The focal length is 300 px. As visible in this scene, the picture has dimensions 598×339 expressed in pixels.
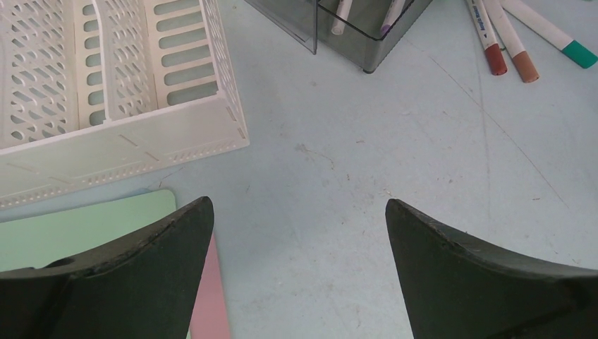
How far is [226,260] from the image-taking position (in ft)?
0.863

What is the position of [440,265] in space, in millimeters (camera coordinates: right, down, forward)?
(43, 29, 92)

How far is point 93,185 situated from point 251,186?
0.150 m

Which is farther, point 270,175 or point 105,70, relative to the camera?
point 270,175

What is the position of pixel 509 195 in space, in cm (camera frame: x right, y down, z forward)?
(18.9, 2.3, 27.1)

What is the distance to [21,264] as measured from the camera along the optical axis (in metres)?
0.265

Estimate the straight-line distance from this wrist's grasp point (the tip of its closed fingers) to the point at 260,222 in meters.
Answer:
0.130

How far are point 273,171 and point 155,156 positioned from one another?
10.5 cm

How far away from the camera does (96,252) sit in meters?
0.086

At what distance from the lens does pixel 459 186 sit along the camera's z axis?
27.5cm

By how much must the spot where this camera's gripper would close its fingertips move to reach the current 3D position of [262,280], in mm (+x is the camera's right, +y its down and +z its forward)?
(-31, 76, 108)

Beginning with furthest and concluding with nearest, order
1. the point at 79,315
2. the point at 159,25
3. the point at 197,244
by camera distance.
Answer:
the point at 159,25 → the point at 197,244 → the point at 79,315

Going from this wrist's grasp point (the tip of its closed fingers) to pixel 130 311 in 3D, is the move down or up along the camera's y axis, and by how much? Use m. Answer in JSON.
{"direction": "down", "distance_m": 0.020}

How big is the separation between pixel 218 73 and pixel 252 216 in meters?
0.125

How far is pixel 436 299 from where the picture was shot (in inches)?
3.75

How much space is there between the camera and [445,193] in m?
0.274

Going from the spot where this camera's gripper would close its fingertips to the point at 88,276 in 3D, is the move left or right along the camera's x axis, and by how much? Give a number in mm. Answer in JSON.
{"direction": "left", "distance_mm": 44}

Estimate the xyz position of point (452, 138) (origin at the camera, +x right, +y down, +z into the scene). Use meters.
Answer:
(0.145, -0.030, 0.288)

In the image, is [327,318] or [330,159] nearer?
[327,318]

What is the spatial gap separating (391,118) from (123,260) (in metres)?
0.268

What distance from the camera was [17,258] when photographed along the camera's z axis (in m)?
0.266

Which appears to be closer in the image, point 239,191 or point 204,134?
point 204,134

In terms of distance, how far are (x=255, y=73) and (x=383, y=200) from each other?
0.181 metres

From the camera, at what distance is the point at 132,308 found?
0.081 metres

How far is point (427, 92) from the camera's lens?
30.3 cm

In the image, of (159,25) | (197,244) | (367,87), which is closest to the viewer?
(197,244)

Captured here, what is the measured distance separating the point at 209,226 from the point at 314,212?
0.138 metres
